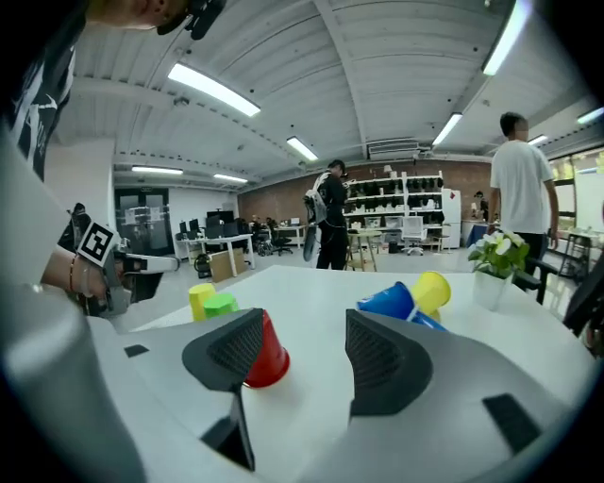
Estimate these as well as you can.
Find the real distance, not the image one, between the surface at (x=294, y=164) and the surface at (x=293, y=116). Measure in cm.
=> ~181 centimeters
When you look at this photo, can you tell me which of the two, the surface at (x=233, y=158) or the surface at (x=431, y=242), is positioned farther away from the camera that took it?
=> Farther: the surface at (x=233, y=158)
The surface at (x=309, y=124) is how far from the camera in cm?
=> Its depth is about 240 centimeters.
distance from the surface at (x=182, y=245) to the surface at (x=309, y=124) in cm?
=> It's about 533 centimeters.
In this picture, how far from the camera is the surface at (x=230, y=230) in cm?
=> Its depth is about 255 centimeters.
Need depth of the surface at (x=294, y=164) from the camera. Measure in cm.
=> 391 centimeters or so.
